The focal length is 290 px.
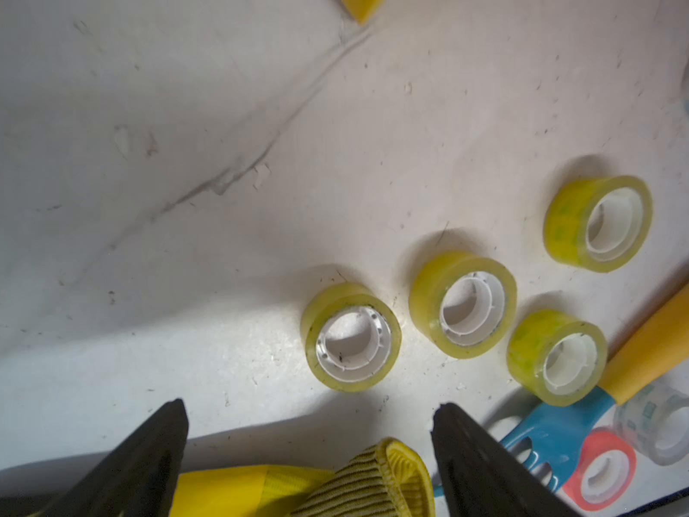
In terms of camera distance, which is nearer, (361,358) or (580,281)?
(361,358)

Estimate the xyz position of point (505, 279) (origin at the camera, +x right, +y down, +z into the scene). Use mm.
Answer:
(77, 10, 150)

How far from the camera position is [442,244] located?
0.517 ft

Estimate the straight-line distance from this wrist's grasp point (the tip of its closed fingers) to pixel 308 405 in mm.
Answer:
64

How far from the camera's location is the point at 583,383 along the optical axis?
0.597 ft

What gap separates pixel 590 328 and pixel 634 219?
5.8 cm

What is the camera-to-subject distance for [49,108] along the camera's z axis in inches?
3.86

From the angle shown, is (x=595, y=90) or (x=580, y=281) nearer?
(x=595, y=90)

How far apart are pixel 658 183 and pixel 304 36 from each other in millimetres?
216

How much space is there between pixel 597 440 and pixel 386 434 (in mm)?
155

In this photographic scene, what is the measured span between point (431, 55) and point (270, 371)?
0.524ft

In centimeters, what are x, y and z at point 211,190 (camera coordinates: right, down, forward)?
(-5.8, -2.8, 12.0)

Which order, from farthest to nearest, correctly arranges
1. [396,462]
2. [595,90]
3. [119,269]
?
[595,90]
[396,462]
[119,269]

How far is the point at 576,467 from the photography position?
0.210m

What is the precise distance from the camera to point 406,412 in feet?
0.569

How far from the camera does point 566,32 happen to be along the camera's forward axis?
0.153 meters

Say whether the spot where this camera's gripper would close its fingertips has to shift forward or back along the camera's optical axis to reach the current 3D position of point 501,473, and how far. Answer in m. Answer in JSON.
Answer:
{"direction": "back", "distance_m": 0.022}

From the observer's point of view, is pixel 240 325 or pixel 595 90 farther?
pixel 595 90

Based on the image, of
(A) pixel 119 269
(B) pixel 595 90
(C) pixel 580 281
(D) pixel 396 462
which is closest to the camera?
(A) pixel 119 269

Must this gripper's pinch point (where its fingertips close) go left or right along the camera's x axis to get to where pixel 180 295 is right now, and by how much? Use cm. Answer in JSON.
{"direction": "left", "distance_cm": 6.4}

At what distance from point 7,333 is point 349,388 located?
14.9 centimetres

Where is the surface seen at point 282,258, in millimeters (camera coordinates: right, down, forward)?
(-30, 0, 135)

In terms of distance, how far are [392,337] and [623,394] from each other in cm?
16.0

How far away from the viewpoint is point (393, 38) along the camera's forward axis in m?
0.129

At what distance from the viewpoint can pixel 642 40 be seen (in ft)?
0.546

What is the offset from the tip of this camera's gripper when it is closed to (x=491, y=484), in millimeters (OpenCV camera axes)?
(46, 3, -18)

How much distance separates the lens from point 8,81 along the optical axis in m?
0.093
